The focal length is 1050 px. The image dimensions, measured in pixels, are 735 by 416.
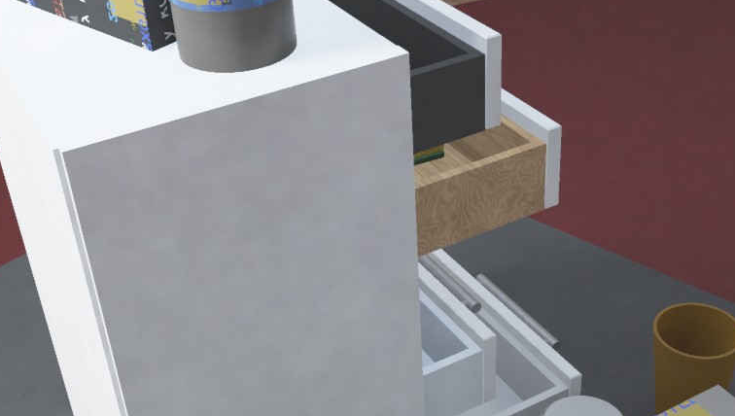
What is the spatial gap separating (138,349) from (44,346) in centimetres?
53.5

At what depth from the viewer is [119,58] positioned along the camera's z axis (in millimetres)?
672

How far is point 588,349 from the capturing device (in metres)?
1.08

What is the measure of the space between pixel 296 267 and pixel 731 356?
1.417ft

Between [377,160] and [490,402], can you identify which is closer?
[377,160]

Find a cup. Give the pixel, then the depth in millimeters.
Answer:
(694, 339), 976 millimeters

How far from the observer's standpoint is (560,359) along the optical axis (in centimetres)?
94.7

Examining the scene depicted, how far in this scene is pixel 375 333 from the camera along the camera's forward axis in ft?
2.46

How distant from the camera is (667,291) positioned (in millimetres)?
1158

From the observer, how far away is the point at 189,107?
607mm

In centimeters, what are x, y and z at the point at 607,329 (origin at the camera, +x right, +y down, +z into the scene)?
(25.5, 12.9, 111.0)

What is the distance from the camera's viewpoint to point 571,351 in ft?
3.55

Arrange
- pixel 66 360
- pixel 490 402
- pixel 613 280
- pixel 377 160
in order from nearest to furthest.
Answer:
pixel 377 160, pixel 66 360, pixel 490 402, pixel 613 280

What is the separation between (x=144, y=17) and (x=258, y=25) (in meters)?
0.08

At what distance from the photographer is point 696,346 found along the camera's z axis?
38.54 inches

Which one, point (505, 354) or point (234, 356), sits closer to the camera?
point (234, 356)

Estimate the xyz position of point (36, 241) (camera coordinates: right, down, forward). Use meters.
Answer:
(-0.259, 0.026, 0.825)

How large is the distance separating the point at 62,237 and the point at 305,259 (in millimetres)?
154
